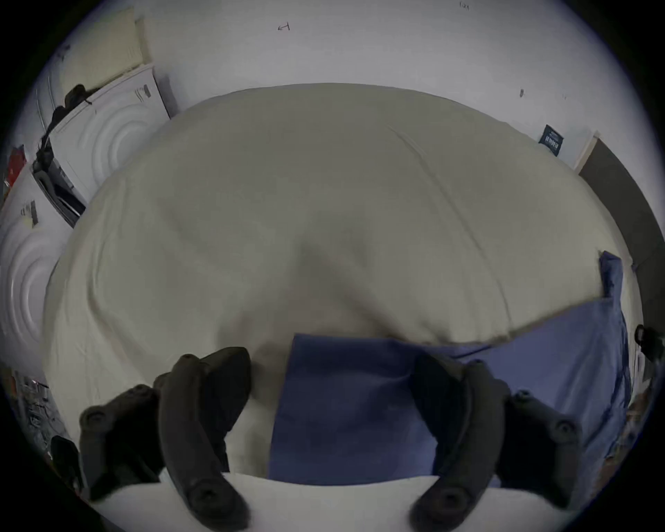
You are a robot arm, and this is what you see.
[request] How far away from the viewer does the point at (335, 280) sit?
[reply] 0.127 meters
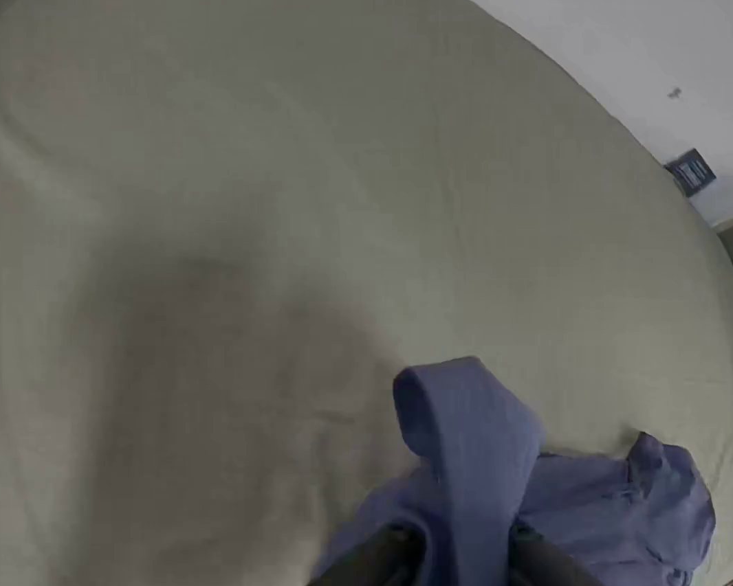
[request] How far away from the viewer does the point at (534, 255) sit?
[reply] 0.423 meters
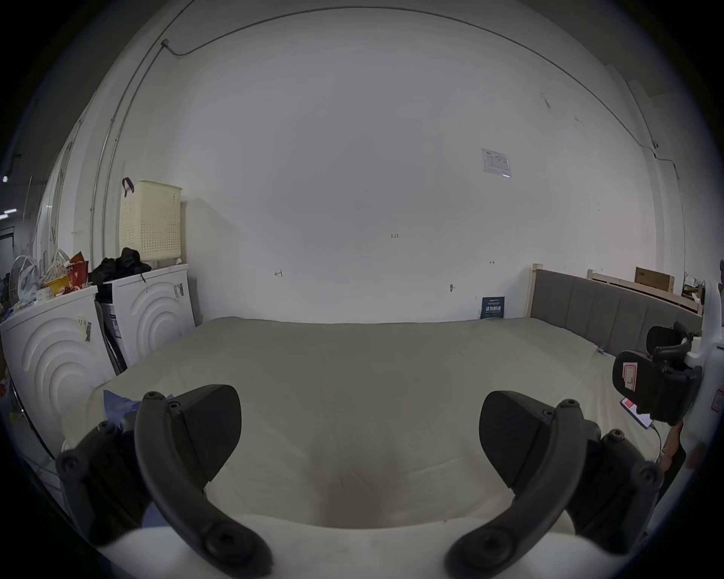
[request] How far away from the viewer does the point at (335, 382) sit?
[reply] 0.601 meters
